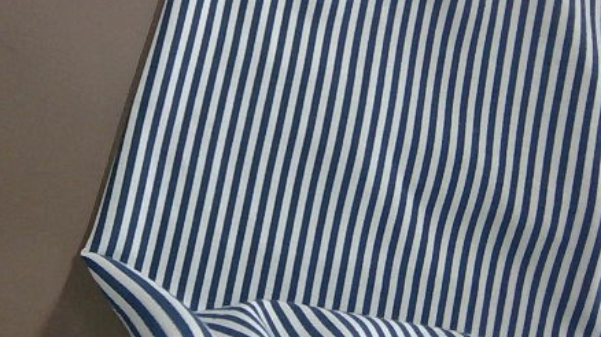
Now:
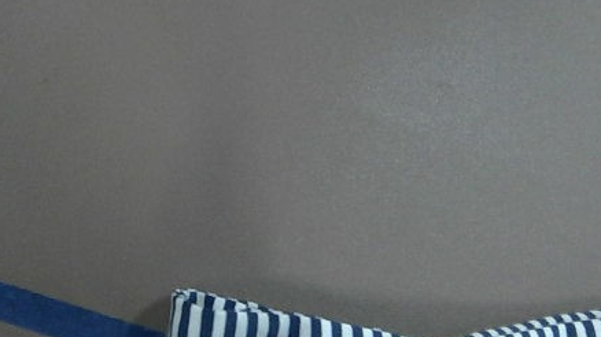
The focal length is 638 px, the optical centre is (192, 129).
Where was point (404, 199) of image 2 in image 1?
out of view
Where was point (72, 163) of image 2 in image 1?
out of view
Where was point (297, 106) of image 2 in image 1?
out of view
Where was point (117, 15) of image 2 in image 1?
out of view
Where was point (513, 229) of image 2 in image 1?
out of view
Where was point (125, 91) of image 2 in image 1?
out of view
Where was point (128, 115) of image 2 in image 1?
out of view
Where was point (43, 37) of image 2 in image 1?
out of view
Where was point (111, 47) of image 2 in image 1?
out of view
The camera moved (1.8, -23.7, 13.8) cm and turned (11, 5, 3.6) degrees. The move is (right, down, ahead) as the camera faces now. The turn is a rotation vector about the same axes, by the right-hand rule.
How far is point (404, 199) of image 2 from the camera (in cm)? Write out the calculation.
In image 1: out of view, so can't triangulate
Estimated depth ~ 20.4 cm
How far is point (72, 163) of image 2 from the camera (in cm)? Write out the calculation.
In image 1: out of view, so can't triangulate
Estimated depth ~ 19.3 cm
